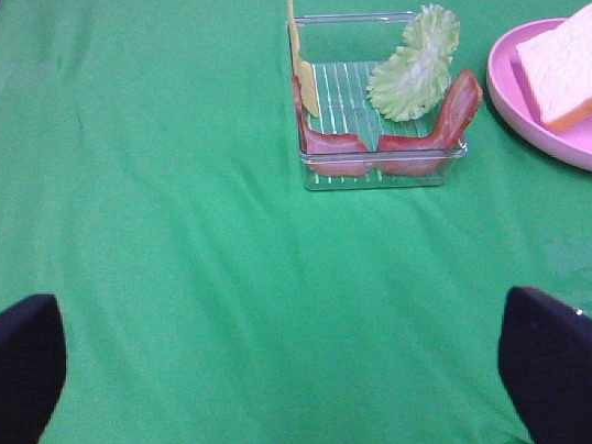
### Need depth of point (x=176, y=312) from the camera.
about 39.2 cm

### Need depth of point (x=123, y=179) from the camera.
about 46.3 cm

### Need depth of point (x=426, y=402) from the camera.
about 36.0 cm

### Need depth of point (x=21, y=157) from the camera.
about 47.5 cm

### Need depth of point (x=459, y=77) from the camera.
about 43.7 cm

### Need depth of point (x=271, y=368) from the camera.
about 37.0 cm

